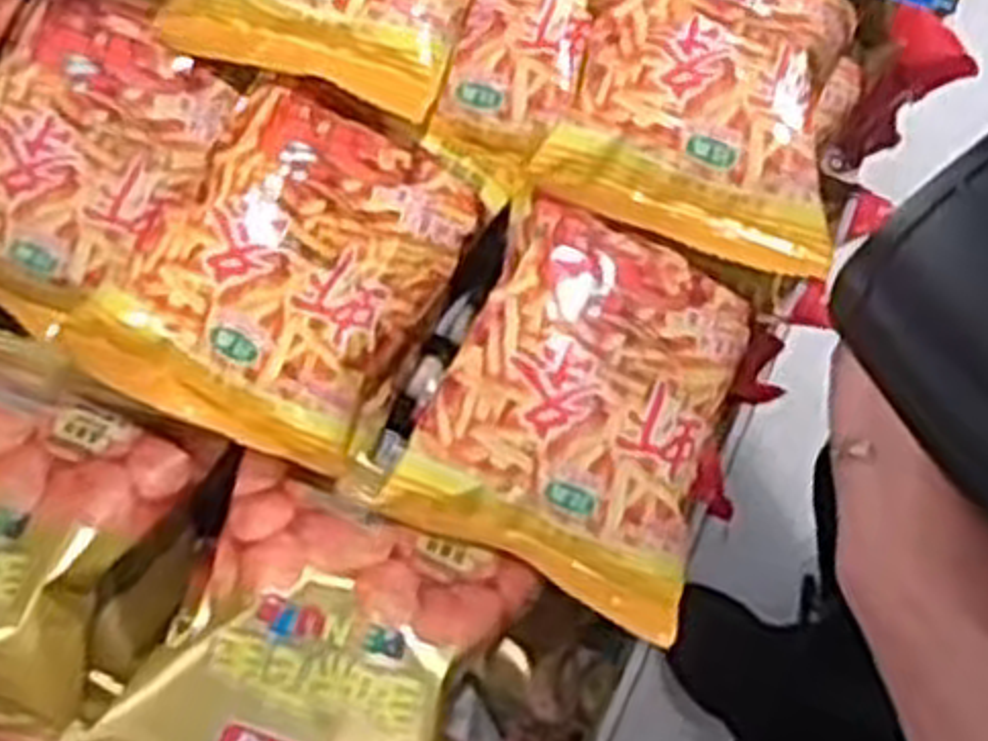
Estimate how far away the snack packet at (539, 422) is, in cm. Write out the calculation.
Endpoints: (673, 248), (521, 562)
True size ~ 8.3 cm
Apparent size = sqrt((673 - 521)**2 + (562 - 248)**2) = 349 px
Focal length ~ 1450 px
Distance from the camera = focal length * true size / apparent size = 1450 * 8.3 / 349 = 34.5 cm
